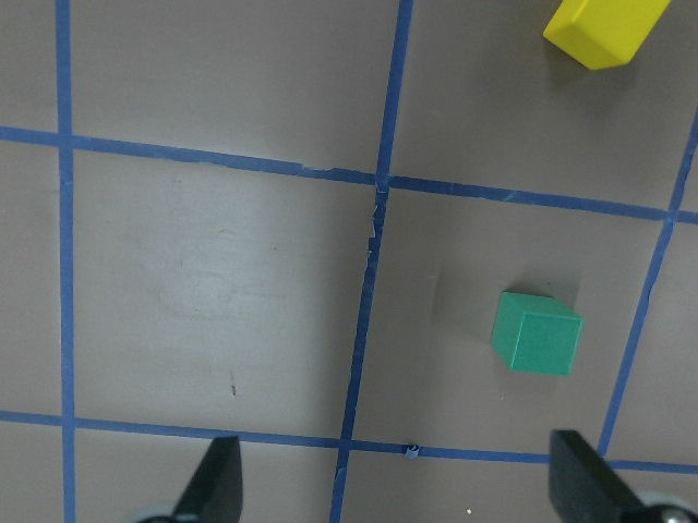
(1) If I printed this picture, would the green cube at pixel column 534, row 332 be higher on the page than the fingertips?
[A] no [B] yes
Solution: [B]
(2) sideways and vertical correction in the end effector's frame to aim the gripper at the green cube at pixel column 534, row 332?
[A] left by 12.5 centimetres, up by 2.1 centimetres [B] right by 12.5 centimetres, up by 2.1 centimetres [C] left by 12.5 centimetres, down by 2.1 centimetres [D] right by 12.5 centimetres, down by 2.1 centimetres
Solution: [D]
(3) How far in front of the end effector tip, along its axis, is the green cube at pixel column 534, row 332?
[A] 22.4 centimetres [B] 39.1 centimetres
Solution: [A]
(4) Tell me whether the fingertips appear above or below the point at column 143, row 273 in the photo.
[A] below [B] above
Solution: [A]
